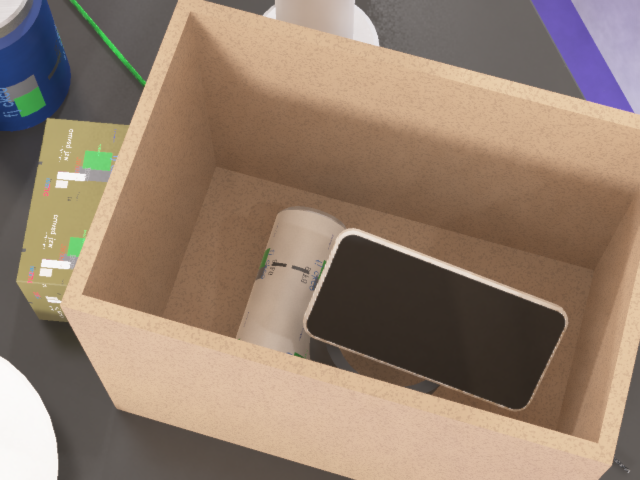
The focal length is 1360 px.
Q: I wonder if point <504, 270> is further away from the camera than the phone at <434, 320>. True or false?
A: true
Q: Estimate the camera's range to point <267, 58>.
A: around 81.5 centimetres
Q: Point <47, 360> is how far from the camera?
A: around 94.1 centimetres
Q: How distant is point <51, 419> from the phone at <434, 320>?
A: around 27.9 centimetres
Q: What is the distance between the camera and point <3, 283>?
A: around 96.2 centimetres
